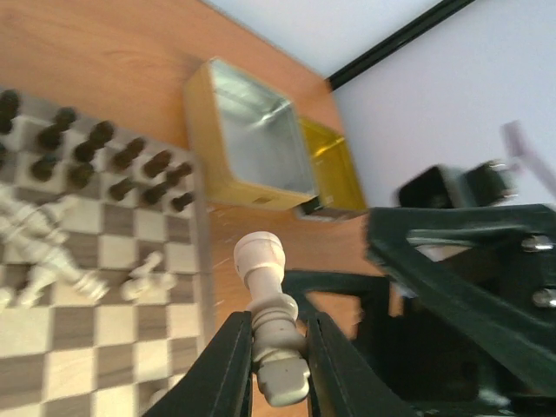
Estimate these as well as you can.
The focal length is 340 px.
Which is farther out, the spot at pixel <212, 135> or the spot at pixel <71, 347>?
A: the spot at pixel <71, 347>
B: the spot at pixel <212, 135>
B
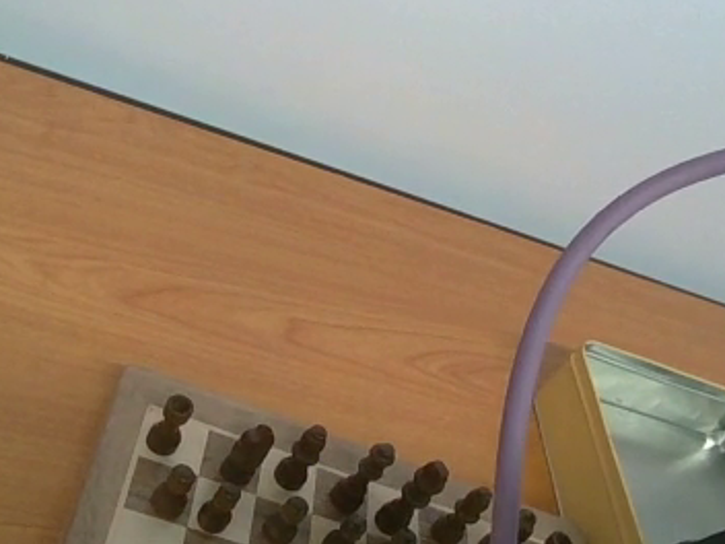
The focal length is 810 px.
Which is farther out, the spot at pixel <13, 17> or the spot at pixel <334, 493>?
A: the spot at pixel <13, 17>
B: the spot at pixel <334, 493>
A
